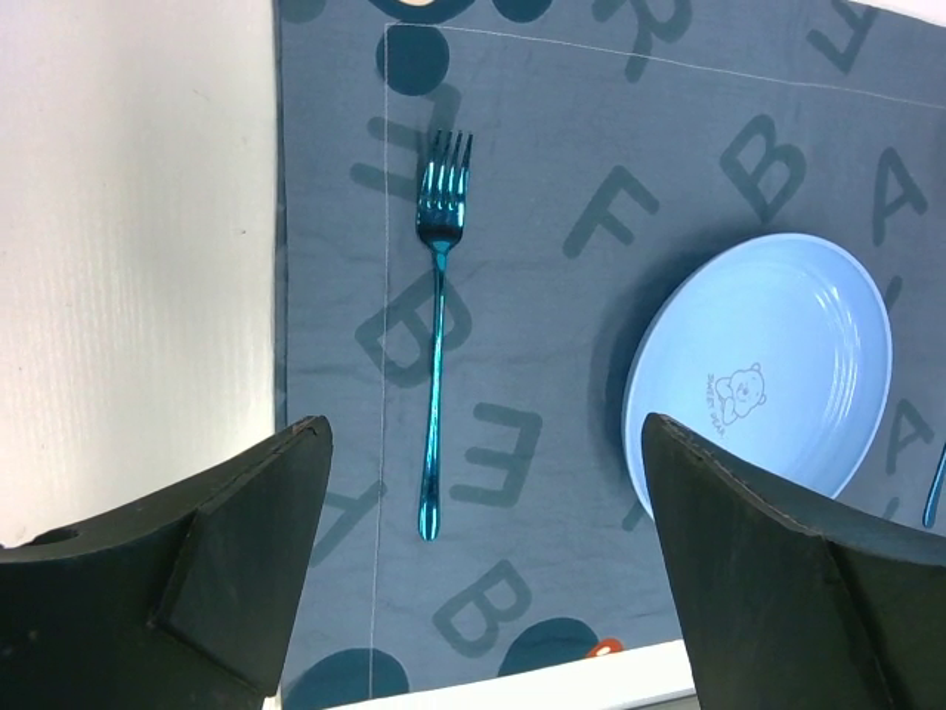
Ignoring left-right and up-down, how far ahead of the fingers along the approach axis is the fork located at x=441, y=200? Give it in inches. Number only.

6.3

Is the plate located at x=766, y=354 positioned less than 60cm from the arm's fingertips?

yes

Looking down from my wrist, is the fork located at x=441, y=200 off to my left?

yes

